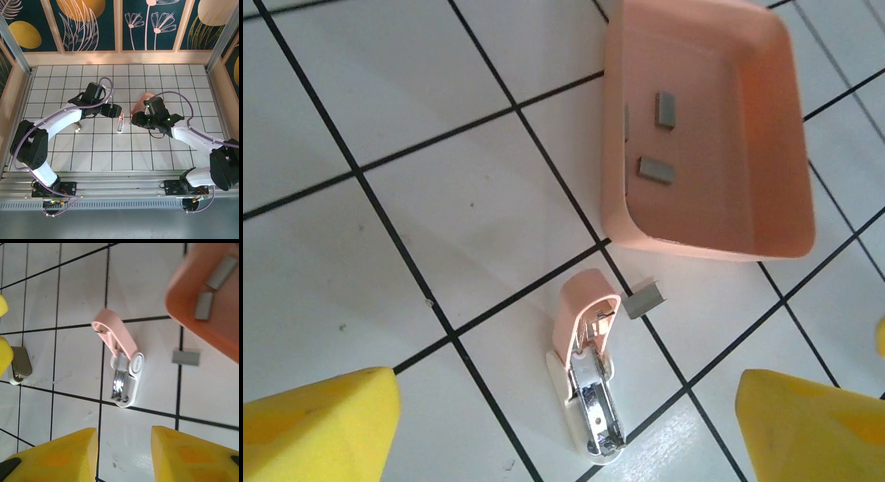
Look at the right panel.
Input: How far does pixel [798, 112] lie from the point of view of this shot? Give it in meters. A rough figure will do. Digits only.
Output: 0.26
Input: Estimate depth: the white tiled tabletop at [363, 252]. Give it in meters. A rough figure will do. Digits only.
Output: 0.20
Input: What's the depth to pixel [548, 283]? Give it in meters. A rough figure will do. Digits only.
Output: 0.23
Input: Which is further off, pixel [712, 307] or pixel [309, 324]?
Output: pixel [712, 307]
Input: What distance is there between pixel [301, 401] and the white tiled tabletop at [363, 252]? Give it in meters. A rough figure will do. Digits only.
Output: 0.14
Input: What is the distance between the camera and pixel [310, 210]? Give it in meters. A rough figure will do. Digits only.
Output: 0.20
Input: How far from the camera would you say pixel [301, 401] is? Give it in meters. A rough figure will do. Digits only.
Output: 0.07
